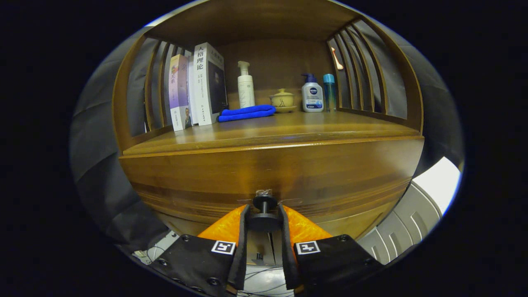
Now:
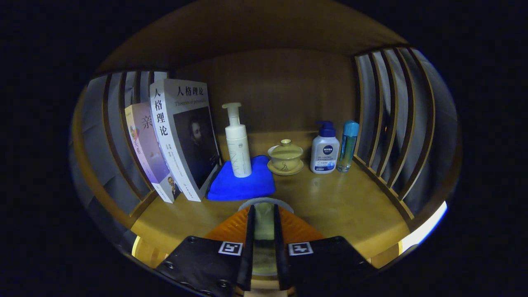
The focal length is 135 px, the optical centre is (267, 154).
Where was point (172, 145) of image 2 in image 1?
[203, 75]
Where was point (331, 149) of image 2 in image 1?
[315, 90]
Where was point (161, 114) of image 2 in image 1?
[201, 58]
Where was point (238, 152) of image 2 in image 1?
[246, 91]
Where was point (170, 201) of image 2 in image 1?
[182, 128]
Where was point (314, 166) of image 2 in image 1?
[305, 104]
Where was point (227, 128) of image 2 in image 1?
[239, 77]
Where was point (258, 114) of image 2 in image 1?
[260, 77]
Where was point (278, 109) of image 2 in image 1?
[275, 73]
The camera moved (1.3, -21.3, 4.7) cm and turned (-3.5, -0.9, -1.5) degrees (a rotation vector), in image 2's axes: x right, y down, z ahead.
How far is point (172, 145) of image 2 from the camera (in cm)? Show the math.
In image 1: (203, 75)
Lens distortion: too large to triangulate
Depth by eye ≈ 17.7 cm
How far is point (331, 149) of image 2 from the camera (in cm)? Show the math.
In image 1: (315, 90)
Lens distortion: too large to triangulate
Depth by eye ≈ 27.0 cm
